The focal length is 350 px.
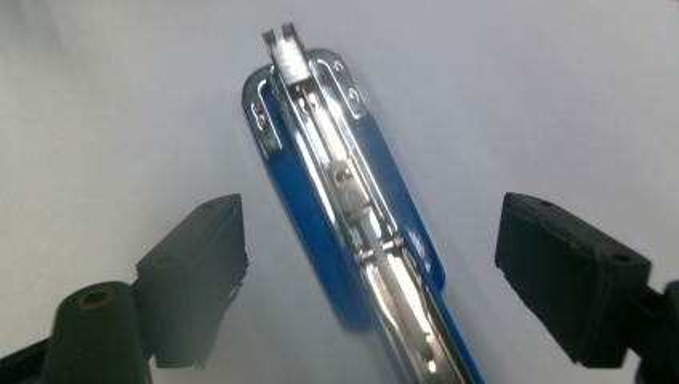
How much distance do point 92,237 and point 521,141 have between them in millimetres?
211

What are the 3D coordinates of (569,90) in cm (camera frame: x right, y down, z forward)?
(11.6, -5.1, 17.4)

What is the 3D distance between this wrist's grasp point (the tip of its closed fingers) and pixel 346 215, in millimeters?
20

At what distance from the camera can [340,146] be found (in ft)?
0.459

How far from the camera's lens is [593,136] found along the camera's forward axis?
0.165 m

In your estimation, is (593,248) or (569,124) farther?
(569,124)

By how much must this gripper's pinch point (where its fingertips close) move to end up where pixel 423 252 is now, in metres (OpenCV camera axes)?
(0.026, 0.018, 0.030)

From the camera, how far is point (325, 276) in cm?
14.2

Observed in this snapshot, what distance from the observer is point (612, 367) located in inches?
2.70

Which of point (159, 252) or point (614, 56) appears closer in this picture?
point (159, 252)

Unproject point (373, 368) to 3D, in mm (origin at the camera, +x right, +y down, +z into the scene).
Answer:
(14, 71, 139)

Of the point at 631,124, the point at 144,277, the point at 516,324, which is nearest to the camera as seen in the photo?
the point at 144,277

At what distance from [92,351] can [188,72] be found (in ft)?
0.573

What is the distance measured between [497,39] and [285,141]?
12.9 centimetres

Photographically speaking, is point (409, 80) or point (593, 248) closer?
point (593, 248)

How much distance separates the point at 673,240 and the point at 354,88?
15.3cm

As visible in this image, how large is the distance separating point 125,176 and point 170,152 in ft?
0.082

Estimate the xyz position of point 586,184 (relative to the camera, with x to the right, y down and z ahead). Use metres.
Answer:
(0.113, -0.003, 0.158)

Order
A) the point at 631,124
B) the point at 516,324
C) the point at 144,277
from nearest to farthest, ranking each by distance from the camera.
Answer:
1. the point at 144,277
2. the point at 516,324
3. the point at 631,124

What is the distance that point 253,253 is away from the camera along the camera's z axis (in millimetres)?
158

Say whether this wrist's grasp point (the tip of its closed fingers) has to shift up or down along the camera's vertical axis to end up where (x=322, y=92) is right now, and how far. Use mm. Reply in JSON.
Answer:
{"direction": "up", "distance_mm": 48}

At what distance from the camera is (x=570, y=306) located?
0.236 ft

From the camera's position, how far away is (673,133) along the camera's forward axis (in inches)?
6.40

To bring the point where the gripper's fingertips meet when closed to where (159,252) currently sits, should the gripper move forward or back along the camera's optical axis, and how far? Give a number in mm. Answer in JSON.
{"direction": "back", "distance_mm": 43}

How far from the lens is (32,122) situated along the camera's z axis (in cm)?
18.8

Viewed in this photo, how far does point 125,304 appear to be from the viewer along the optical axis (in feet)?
0.200

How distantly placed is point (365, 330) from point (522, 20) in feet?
0.600
